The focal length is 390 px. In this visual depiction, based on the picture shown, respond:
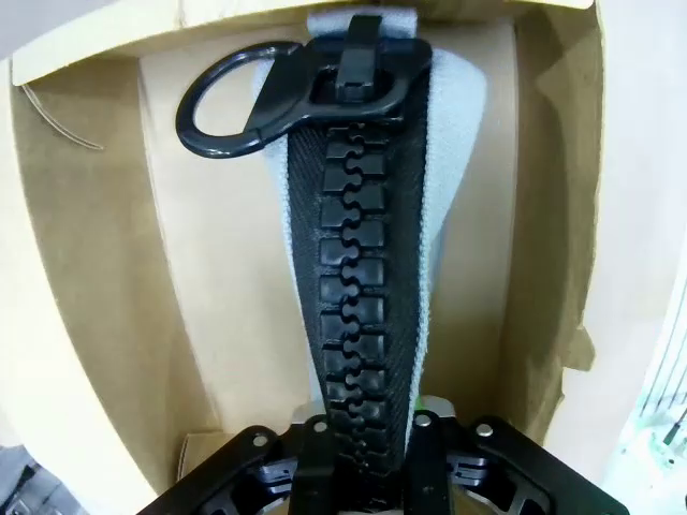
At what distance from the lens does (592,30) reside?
0.077 metres

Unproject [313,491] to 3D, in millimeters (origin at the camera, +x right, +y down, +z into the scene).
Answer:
(-6, 50, 75)

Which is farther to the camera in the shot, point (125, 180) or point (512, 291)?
point (512, 291)

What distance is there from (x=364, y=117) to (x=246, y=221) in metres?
0.132

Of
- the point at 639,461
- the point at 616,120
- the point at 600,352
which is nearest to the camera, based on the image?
the point at 616,120

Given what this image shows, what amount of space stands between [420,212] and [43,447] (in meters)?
0.275

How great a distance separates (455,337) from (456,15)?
161mm

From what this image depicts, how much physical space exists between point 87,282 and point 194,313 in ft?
0.278

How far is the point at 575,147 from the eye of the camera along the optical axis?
0.107 meters

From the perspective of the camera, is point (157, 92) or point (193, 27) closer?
point (193, 27)

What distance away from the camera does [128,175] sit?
162mm

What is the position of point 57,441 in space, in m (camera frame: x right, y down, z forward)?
(-0.167, 0.104, 0.167)

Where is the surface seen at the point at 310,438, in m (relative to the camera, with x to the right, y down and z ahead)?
(-0.008, 0.045, 0.093)

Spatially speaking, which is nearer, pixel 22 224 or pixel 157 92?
pixel 22 224

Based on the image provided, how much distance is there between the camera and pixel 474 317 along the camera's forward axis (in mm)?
202

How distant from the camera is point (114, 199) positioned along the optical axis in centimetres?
15.2

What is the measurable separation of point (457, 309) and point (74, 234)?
0.609 feet

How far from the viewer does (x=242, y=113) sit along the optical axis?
16.9cm

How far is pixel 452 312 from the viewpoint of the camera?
202 millimetres

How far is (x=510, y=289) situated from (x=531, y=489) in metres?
0.129

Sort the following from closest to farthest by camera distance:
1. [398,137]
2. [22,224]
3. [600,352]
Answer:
[398,137] → [22,224] → [600,352]

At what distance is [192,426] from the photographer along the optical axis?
0.213m

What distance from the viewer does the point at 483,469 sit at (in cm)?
8.9
